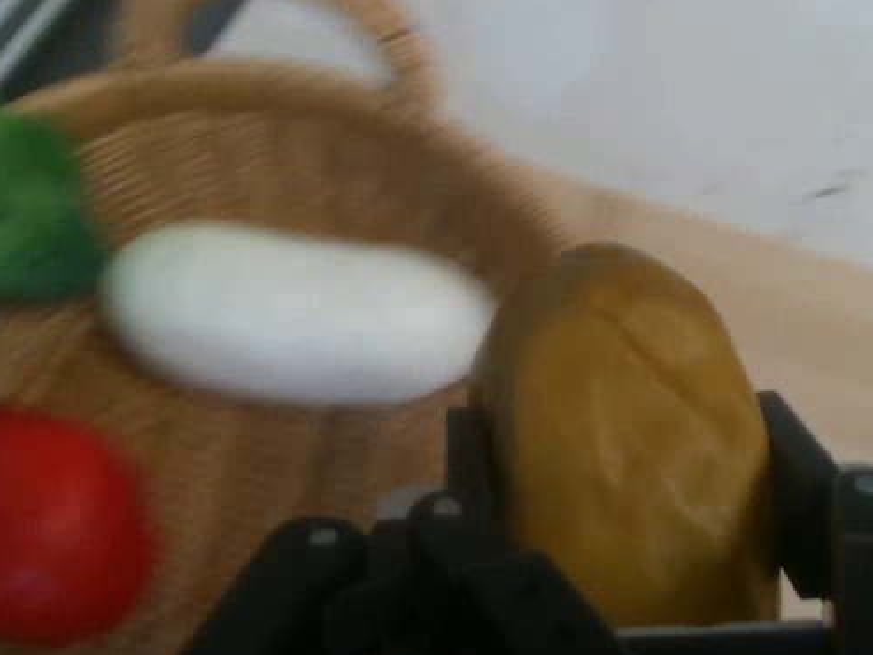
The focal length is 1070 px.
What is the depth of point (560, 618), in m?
0.103
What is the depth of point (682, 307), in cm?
17.0
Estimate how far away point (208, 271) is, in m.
0.351
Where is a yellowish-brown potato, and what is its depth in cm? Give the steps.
Location: (629, 431)
Opposite edges: (495, 446), (765, 424)
Apparent span = √((765 - 495)² + (446 - 424)²) = 271 px
Physical span ≈ 4.0 cm
Distance from the camera = focal length · physical span / apparent span = 1070 · 4.0 / 271 = 15.8 cm
